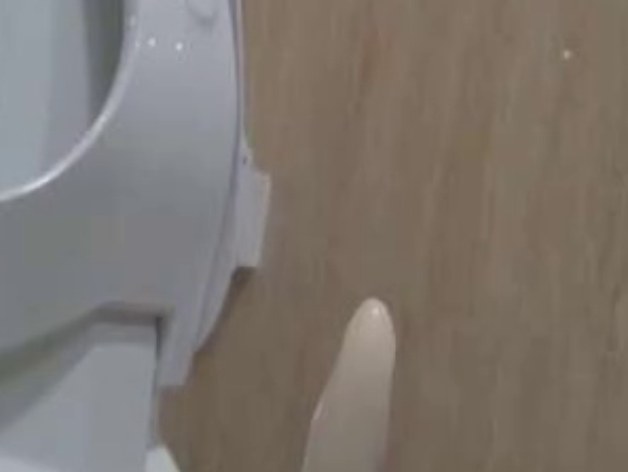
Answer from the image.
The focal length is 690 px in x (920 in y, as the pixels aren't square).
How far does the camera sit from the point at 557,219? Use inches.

25.3 in

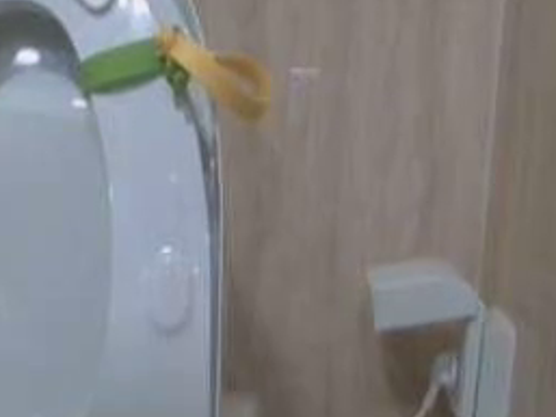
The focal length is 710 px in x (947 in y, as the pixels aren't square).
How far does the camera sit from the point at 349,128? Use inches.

35.2 in

